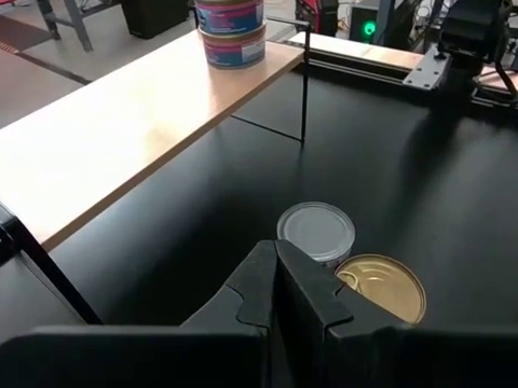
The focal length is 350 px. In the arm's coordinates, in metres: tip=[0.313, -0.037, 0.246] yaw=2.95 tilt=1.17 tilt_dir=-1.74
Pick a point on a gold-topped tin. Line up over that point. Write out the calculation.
Gold-topped tin: at (373, 274)
Where the gripper would land: below the image
Error right in the image: about 0.105 m
Error up in the image: about 0.137 m
Image right, in the arm's axes = (cos(yaw), sin(yaw)) = (cos(2.95), sin(2.95)) = (-0.982, 0.190)
Image up, in the arm's axes = (-sin(yaw), cos(yaw)) = (-0.190, -0.982)
Move = error right * image right + error up * image up = 0.105 * (-0.982, 0.190) + 0.137 * (-0.190, -0.982) = (-0.129, -0.115) m
Goal = tip + move = (0.313, -0.037) + (-0.129, -0.115) = (0.184, -0.152) m
Distance to move = sqrt((-0.129)^2 + (-0.115)^2) = 0.173 m
Already lined up (within 0.02 m)? 0.173 >= 0.02, so no
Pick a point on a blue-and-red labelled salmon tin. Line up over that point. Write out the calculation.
Blue-and-red labelled salmon tin: at (227, 16)
Where the gripper would land: below the image
Error right in the image: about -0.032 m
Error up in the image: about 0.364 m
Image right, in the arm's axes = (cos(yaw), sin(yaw)) = (cos(2.95), sin(2.95)) = (-0.982, 0.190)
Image up, in the arm's axes = (-sin(yaw), cos(yaw)) = (-0.190, -0.982)
Move = error right * image right + error up * image up = -0.032 * (-0.982, 0.190) + 0.364 * (-0.190, -0.982) = (-0.038, -0.364) m
Goal = tip + move = (0.313, -0.037) + (-0.038, -0.364) = (0.275, -0.401) m
Distance to move = sqrt((-0.038)^2 + (-0.364)^2) = 0.366 m
Already lined up (within 0.02 m)? 0.366 >= 0.02, so no
